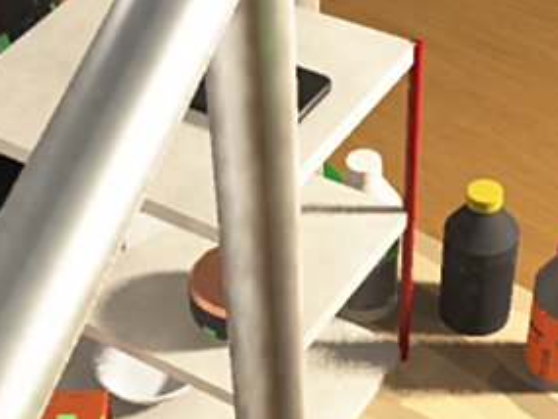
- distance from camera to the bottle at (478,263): 123 centimetres
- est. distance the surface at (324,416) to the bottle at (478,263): 19 centimetres
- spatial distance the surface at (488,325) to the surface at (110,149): 82 centimetres
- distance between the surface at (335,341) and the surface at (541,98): 137 centimetres
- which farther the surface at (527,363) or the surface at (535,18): the surface at (535,18)
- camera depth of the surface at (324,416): 121 centimetres
